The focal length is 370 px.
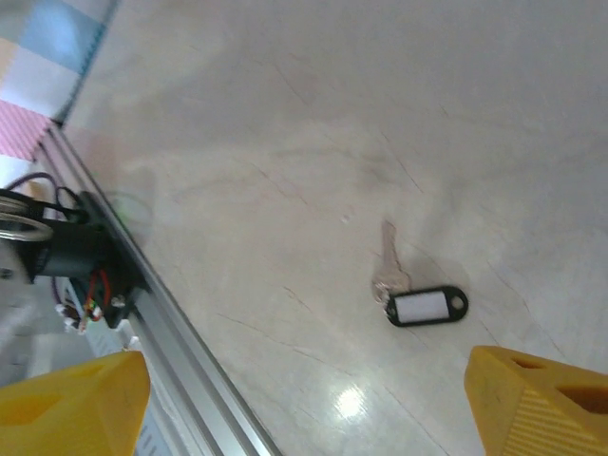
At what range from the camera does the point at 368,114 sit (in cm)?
26.7

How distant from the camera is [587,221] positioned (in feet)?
0.606

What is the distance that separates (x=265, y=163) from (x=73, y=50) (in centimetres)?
47.8

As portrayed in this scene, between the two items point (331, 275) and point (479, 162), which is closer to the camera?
point (479, 162)

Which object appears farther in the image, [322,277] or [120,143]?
[120,143]

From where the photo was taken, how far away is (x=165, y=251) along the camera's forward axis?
1.241 feet

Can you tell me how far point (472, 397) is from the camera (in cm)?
9.0

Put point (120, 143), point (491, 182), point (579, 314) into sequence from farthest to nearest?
point (120, 143) > point (491, 182) > point (579, 314)

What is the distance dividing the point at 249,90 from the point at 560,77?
0.241 m

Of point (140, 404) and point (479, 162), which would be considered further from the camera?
point (479, 162)

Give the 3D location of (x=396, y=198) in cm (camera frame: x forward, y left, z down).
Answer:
(24.5, -6.4, -2.1)

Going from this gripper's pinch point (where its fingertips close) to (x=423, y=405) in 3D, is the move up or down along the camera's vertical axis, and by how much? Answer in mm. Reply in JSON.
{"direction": "down", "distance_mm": 67}

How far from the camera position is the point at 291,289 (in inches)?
11.10

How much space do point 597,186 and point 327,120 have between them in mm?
175

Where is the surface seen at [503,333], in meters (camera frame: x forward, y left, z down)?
(0.198, -0.109, 0.056)

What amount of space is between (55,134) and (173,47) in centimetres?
30.2

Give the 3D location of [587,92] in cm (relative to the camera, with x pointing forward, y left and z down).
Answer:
(19.3, -15.0, -7.1)

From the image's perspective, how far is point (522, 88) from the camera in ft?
0.693

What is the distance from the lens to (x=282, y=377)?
0.274m

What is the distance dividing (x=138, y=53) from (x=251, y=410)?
450mm

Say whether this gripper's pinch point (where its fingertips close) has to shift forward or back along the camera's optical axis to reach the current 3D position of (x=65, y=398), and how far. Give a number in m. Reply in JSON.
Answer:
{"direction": "back", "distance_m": 0.023}

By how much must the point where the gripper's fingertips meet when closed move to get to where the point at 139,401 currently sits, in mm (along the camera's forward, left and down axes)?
(-2, 41, 7)

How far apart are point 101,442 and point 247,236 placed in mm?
245

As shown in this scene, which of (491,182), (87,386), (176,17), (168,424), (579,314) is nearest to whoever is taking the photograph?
(87,386)

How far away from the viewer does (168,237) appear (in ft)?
1.245

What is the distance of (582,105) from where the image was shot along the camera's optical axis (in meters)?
0.193

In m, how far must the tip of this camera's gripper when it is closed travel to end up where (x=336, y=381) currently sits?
0.171
